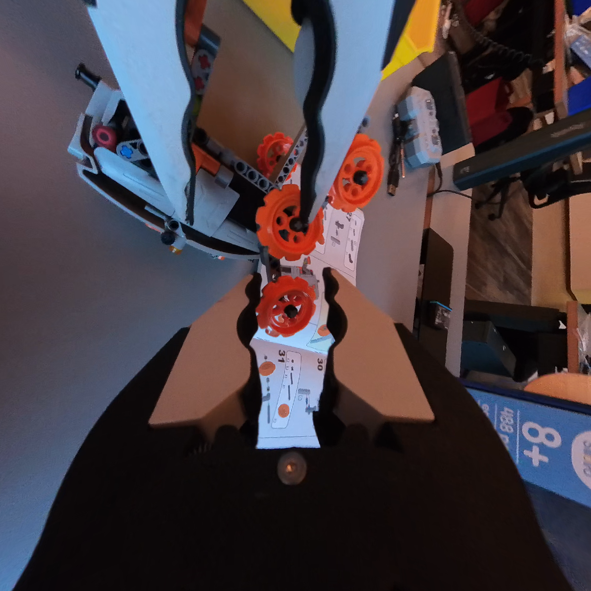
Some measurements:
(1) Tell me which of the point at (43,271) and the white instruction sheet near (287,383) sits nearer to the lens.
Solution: The point at (43,271).
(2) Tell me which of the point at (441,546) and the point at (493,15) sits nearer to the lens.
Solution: The point at (441,546).
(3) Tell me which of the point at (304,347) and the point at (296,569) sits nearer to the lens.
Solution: The point at (296,569).
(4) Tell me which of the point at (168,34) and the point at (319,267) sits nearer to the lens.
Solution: The point at (168,34).
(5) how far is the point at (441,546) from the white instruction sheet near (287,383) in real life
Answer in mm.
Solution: About 202 mm.
